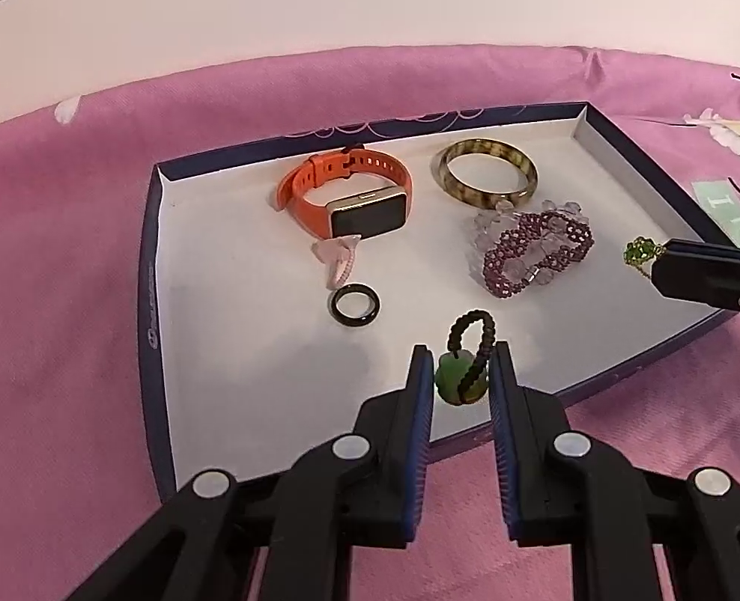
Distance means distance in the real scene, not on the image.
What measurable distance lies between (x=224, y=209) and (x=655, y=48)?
43.8 centimetres

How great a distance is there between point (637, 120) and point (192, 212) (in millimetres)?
358

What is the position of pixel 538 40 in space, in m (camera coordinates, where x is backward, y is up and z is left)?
(-0.331, 0.223, -0.139)

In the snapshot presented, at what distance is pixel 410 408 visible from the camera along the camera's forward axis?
0.096 meters

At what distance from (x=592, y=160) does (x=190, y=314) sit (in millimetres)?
280

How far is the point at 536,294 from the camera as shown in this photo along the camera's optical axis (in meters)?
0.220

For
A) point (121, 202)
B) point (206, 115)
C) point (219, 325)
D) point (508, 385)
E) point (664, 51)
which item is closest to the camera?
point (508, 385)

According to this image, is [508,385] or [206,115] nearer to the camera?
[508,385]

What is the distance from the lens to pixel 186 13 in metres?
0.254

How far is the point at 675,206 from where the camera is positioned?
23.7 centimetres

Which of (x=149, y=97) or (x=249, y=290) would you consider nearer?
(x=249, y=290)

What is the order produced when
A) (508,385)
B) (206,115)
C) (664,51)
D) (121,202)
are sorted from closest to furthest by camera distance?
1. (508,385)
2. (121,202)
3. (206,115)
4. (664,51)

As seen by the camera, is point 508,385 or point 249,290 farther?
point 249,290

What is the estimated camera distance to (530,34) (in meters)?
0.325

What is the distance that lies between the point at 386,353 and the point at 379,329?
13mm

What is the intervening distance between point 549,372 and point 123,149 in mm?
309

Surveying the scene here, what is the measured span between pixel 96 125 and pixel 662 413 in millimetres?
387

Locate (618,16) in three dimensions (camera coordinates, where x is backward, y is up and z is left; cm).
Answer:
(-32.0, 26.2, -22.2)

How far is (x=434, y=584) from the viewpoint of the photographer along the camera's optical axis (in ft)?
0.466

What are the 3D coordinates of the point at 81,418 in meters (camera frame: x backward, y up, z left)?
(-0.176, -0.057, 0.134)

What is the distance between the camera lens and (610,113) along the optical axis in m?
0.368

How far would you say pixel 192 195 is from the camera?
0.826 feet

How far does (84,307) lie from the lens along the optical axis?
0.701 feet
